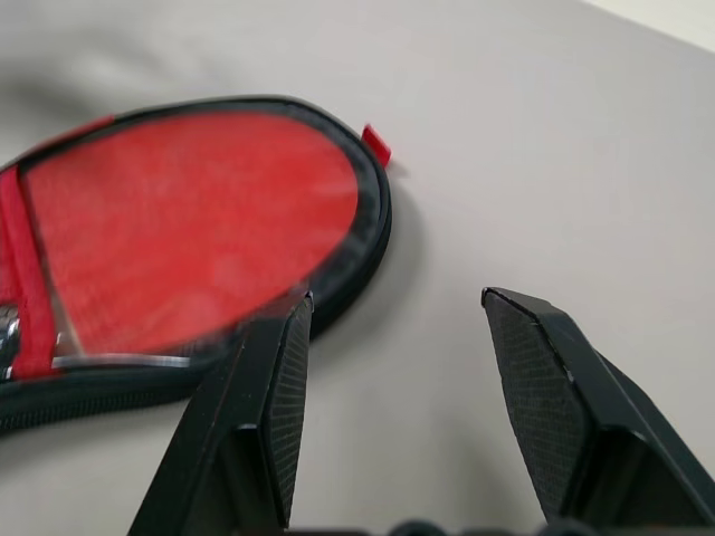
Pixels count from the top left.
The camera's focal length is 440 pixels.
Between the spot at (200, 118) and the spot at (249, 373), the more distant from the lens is the spot at (200, 118).
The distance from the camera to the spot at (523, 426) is 8cm.
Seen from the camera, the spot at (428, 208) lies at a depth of 23cm.
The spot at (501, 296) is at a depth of 10cm.
